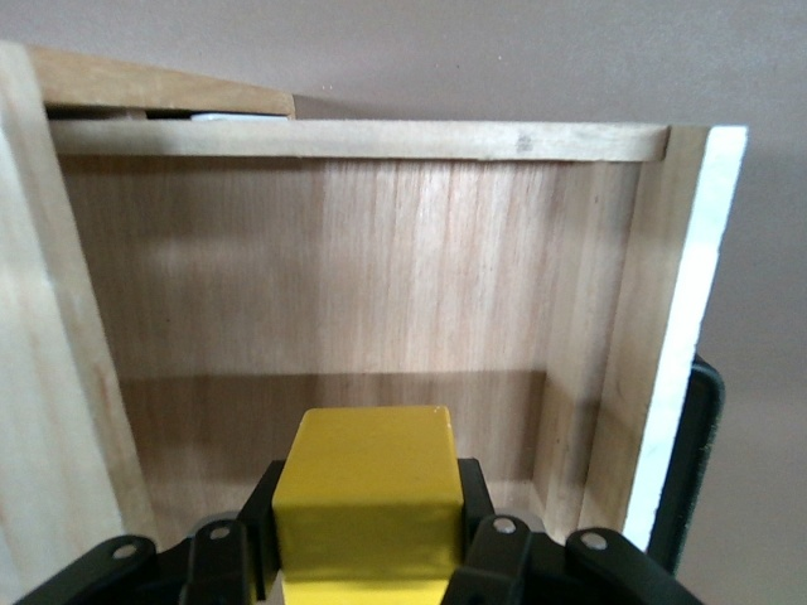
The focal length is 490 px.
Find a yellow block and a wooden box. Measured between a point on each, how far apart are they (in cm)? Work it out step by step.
Yellow block: at (368, 494), depth: about 13.0 cm
Wooden box: at (508, 274), depth: about 17.8 cm
Difference in the image plane: about 7.8 cm
Depth difference = 17.8 - 13.0 = 4.8 cm
Total distance = sqrt(difference in the image plane^2 + depth difference^2) = sqrt(7.8^2 + 4.8^2) = 9.2 cm
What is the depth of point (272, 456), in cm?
19.8
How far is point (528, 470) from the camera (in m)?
0.209
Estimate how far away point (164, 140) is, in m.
0.127
